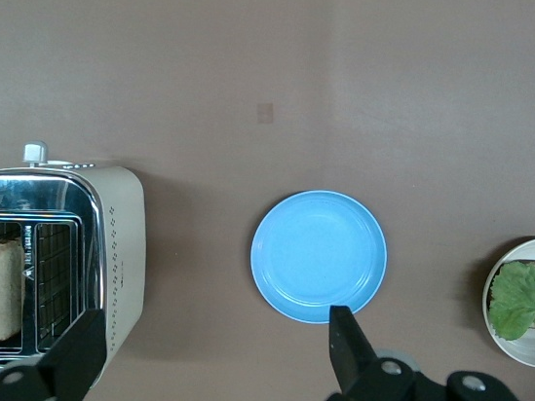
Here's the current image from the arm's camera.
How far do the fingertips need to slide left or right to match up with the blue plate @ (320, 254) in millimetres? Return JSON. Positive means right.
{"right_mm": 124}
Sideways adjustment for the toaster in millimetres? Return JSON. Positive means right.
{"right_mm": -162}
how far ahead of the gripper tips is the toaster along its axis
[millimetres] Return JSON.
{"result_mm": 225}
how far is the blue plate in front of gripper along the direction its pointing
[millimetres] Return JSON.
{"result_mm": 397}
